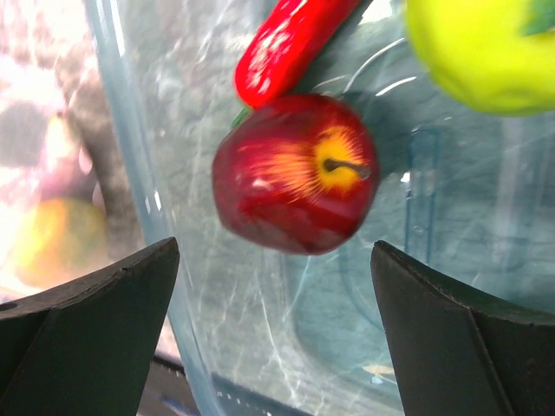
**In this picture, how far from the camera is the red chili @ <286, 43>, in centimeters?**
Around 15.6 cm

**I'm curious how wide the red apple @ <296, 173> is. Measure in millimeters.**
Around 68 mm

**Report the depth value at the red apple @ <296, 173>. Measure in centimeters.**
Around 12.9 cm

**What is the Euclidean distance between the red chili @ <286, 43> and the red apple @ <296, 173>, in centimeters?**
Around 6.8 cm

